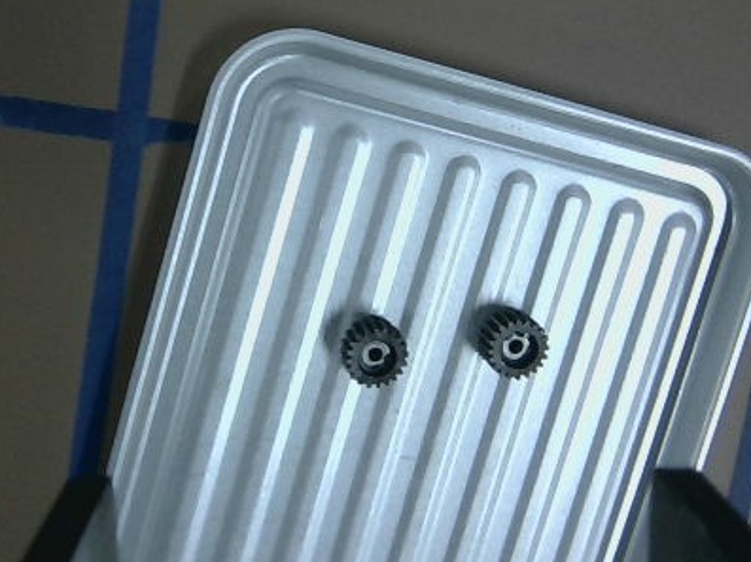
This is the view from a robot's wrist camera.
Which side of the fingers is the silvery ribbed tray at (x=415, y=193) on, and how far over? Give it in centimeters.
right by 2.3
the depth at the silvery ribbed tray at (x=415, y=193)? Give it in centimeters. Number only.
29.9
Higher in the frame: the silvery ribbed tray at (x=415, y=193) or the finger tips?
the silvery ribbed tray at (x=415, y=193)
